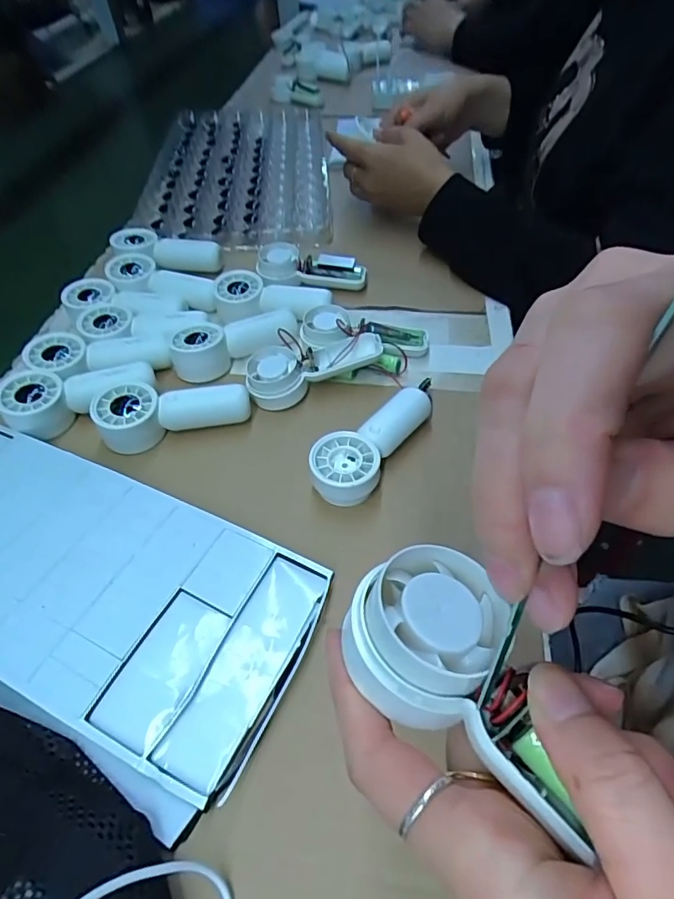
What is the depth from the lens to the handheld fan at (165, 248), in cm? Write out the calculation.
Opposite edges: (109, 239), (222, 262)
Actual size parallel to the image plane ≈ 12.0 cm
Apparent size = √((222 - 109)² + (262 - 239)²) = 115 px
Focal length ≈ 510 px
Depth = focal length · actual size / apparent size = 510 · 12.0 / 115 = 53.2 cm
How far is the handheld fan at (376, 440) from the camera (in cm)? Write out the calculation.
Opposite edges: (311, 482), (432, 409)
Actual size parallel to the image plane ≈ 10.2 cm
Apparent size = √((432 - 311)² + (482 - 409)²) = 141 px
Depth = focal length · actual size / apparent size = 510 · 10.2 / 141 = 36.9 cm
